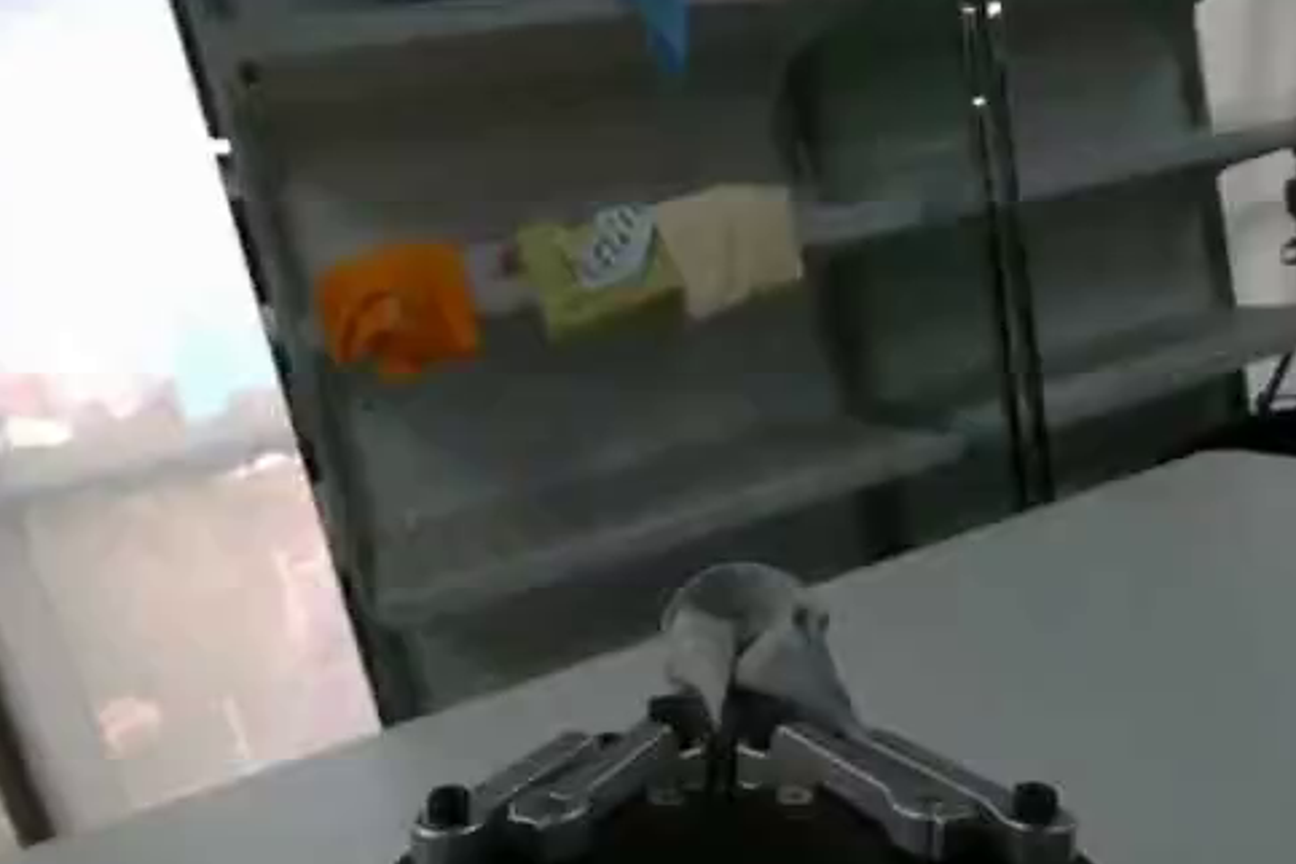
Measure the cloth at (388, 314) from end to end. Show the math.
Actual span ≈ 18.1 cm
Opposite edges: (325, 328), (472, 296)
Apparent span = √((472 − 325)² + (328 − 296)²) = 150 px
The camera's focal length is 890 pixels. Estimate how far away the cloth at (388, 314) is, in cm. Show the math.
Depth = focal length × actual span ÷ apparent span = 890 × 18.1 ÷ 150 = 107.4 cm
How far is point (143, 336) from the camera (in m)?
1.528
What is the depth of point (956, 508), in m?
1.731
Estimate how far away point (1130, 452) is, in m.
1.942
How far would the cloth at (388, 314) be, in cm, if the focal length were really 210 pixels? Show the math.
Depth = focal length × actual span ÷ apparent span = 210 × 18.1 ÷ 150 = 25.3 cm
